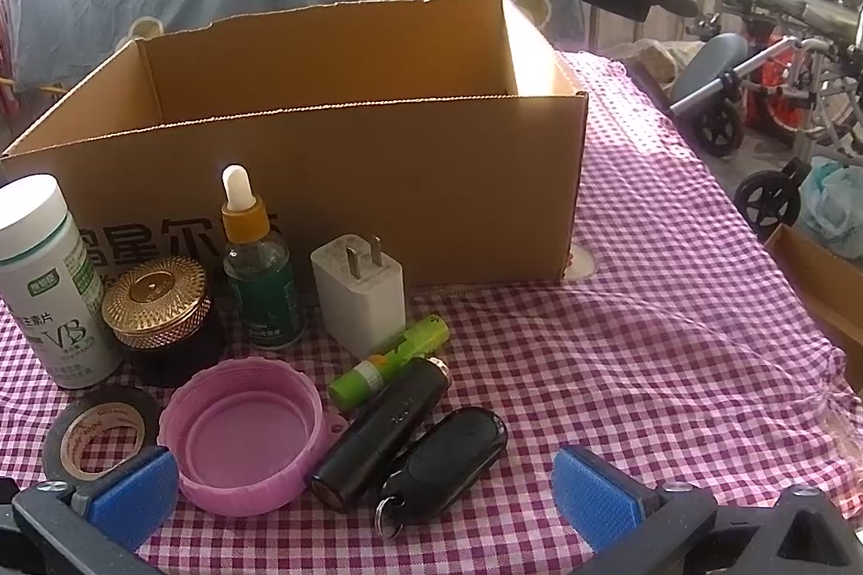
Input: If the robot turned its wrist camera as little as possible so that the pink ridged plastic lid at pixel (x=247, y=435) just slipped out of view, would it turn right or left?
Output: right
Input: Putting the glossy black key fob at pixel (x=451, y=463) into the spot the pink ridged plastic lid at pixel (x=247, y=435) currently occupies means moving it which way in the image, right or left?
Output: left
